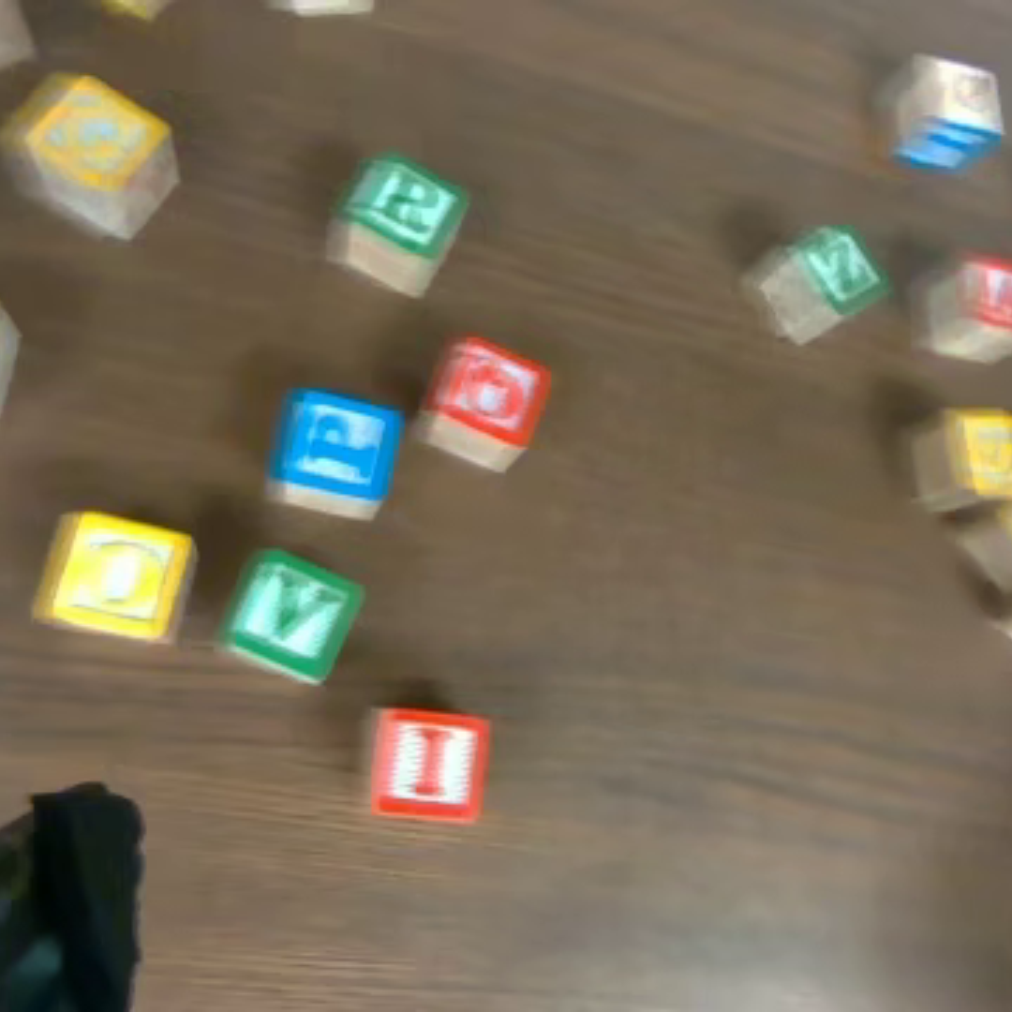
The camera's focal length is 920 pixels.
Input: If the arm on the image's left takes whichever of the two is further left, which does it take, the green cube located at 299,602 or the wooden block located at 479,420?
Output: The green cube.
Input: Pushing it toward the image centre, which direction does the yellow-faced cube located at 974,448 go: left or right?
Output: Left.
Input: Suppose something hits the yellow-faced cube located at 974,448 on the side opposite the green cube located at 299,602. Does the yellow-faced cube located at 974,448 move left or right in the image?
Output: Left.
